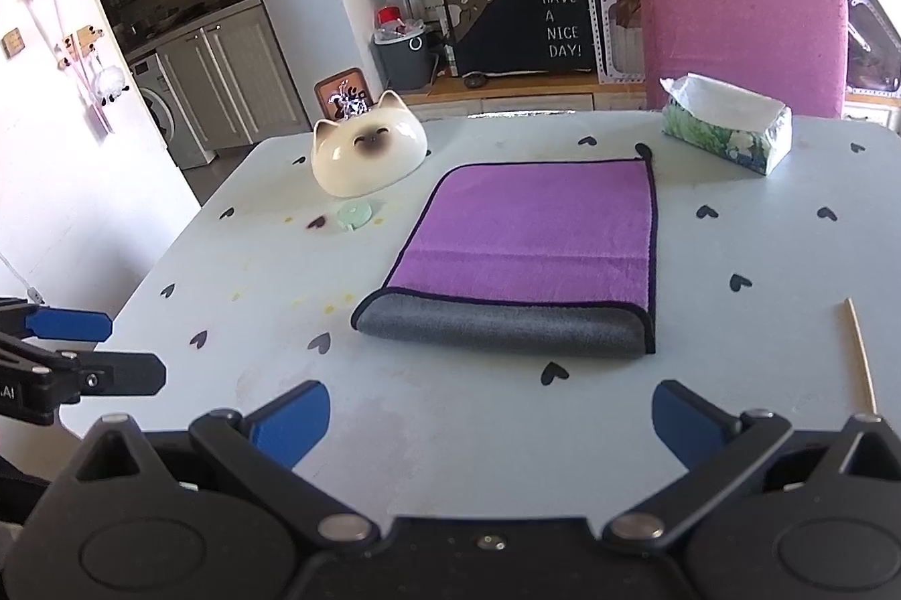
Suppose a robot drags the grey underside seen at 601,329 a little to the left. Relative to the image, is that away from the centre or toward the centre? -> toward the centre
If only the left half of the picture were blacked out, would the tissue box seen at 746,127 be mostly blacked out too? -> no
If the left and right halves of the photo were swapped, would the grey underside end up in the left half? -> yes
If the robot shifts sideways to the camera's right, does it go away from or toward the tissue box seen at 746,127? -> toward
